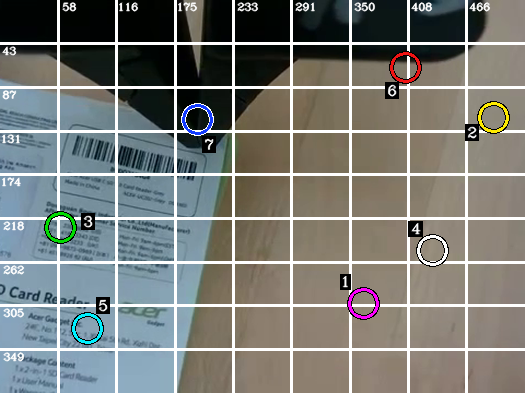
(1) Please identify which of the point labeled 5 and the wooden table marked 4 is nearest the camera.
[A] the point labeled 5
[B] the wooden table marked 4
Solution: A
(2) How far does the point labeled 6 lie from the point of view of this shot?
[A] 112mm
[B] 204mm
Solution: A
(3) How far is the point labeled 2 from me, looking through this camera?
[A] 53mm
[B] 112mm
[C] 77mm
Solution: B
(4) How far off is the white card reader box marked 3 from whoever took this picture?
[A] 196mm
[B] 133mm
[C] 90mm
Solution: C
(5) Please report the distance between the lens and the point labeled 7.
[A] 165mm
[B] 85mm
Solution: B
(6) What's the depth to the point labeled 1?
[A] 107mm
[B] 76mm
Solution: A
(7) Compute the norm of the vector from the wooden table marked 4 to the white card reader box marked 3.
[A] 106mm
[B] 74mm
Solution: A
